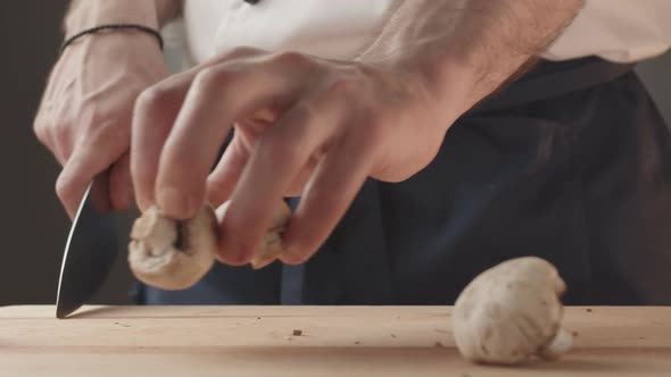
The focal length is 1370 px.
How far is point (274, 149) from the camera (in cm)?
60.1
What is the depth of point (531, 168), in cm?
89.9
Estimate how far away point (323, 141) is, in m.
0.62
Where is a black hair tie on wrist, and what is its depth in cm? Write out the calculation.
Location: (112, 27)
Edge pixels: (63, 42), (157, 31)
Apparent size = sqrt((157 - 63)**2 + (42 - 31)**2) = 95 px
True size ~ 6.1 cm
Distance = focal length * true size / apparent size = 1370 * 6.1 / 95 = 88.0 cm
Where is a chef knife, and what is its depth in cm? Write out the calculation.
Location: (88, 250)
Edge pixels: (66, 316), (106, 174)
Apparent size = sqrt((106 - 66)**2 + (316 - 174)**2) = 148 px
True size ~ 8.7 cm
Distance = focal length * true size / apparent size = 1370 * 8.7 / 148 = 80.5 cm
